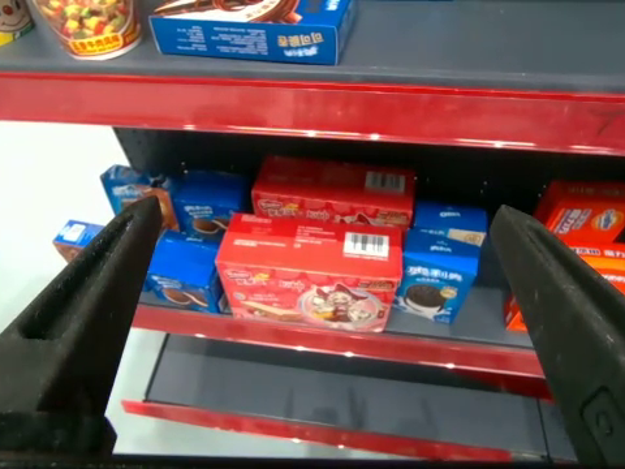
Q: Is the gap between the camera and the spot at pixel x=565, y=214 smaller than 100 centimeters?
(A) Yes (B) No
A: A
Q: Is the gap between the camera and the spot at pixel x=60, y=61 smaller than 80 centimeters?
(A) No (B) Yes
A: B
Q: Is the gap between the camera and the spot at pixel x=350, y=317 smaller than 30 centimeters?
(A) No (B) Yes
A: A
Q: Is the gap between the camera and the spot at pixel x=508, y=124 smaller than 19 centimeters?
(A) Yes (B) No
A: B
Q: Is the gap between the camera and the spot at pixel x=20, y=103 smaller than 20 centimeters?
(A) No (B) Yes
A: A
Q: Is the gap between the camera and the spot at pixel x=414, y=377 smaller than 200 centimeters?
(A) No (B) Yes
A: B
